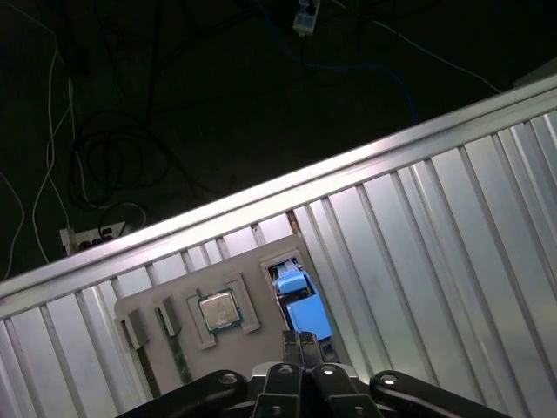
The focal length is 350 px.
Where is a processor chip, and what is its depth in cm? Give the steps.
Location: (219, 309)
Edge pixels: (214, 294), (225, 327)
Size in the image = sqrt((225 - 214)**2 + (327 - 294)**2) = 35 px
Physical size ~ 3.5 cm
Depth = focal length * physical size / size in the image = 350 * 3.5 / 35 = 35.0 cm
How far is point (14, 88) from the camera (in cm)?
117.8
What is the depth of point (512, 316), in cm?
36.2
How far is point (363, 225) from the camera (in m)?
0.363
